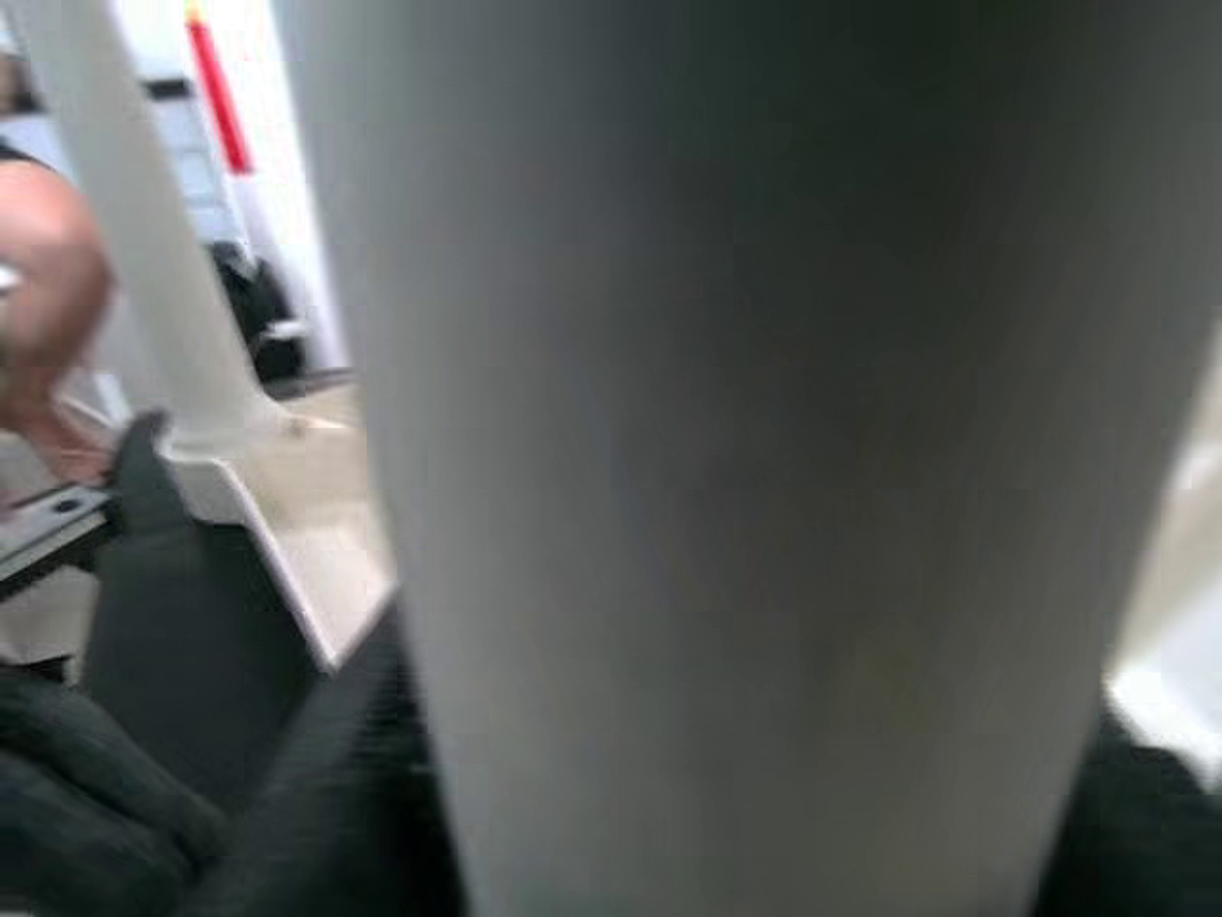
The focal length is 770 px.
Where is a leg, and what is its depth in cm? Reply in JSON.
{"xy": [766, 461], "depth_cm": 4.7}
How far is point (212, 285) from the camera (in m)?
0.366
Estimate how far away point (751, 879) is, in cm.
6.2
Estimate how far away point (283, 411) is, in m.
0.385
